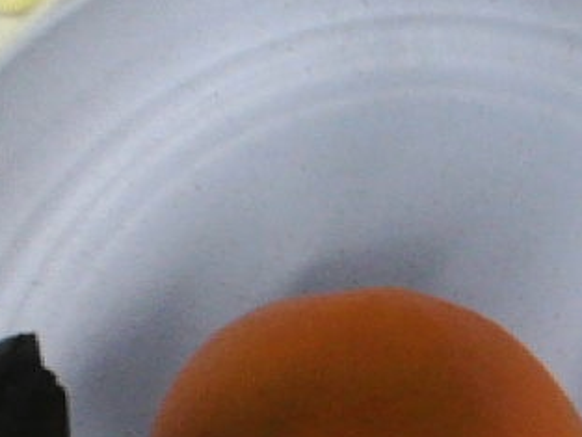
**Less than 12 inches between the lens and the point at (166,225)?**
Yes.

**How much distance separates the camera from the point at (307,417)? Roughly is fine.**
The point at (307,417) sits about 5 inches away.

**What depth does the camera see the point at (478,26) at? Roughly is fine.**
The point at (478,26) sits about 8 inches away.

**The point at (434,346) — depth? Roughly is fine.**
It's roughly 5 inches from the lens.

